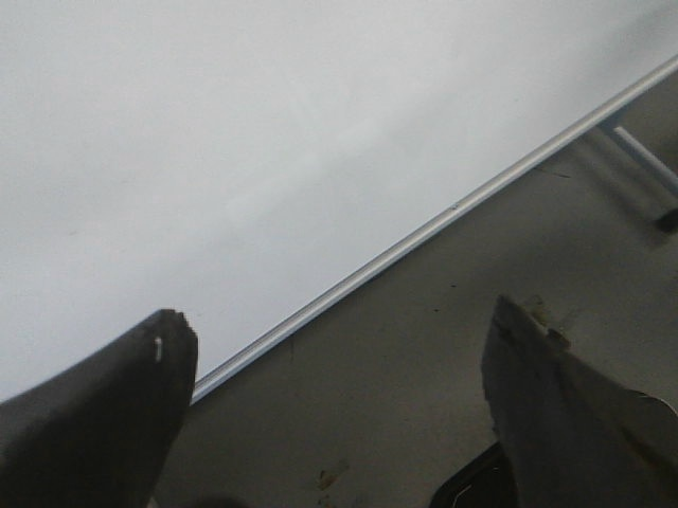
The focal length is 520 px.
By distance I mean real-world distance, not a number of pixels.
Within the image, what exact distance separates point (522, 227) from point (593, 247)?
152mm

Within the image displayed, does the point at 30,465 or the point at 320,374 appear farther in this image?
the point at 320,374

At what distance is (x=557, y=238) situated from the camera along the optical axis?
115.3 centimetres

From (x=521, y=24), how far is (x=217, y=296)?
332 mm

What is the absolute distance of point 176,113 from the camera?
33.5 centimetres

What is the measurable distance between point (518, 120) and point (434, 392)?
2.336ft

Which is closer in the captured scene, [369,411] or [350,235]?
[350,235]

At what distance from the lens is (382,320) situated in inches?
43.91

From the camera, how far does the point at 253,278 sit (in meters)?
0.421

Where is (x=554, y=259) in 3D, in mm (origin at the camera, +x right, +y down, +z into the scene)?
(466, 64, 1134)

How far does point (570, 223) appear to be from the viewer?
116.4cm

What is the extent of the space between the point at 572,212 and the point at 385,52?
0.934 m

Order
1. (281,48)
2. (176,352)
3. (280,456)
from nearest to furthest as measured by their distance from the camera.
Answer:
(176,352), (281,48), (280,456)

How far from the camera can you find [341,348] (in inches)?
43.26

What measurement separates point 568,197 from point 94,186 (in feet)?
3.585

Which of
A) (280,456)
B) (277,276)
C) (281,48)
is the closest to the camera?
(281,48)

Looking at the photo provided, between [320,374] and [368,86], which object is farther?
[320,374]

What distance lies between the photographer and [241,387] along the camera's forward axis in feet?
3.559

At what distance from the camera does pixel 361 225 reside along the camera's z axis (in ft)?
1.473

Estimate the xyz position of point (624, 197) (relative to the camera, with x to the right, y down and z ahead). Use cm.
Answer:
(64.1, -7.4, 117.9)

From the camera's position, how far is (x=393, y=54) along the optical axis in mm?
388

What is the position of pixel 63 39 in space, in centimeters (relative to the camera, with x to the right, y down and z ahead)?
(-15.2, -10.5, 28.8)

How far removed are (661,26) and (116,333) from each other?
566mm
